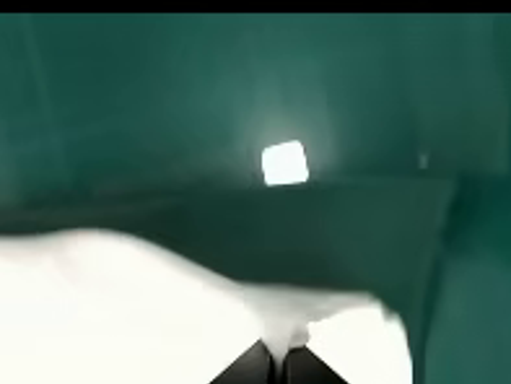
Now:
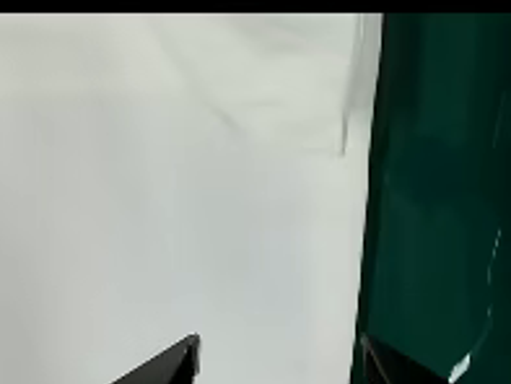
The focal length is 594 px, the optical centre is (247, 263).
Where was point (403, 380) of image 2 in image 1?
on the gripper
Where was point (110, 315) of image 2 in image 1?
out of view
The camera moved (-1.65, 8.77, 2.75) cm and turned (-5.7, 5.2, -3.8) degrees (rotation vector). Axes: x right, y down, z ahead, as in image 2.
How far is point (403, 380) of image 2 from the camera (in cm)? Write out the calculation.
Match in image 1: it moves with the camera, so can't triangulate
Estimated depth: about 13.9 cm
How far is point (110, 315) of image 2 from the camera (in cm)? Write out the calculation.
Match in image 1: out of view, so can't triangulate
Estimated depth: about 33.7 cm
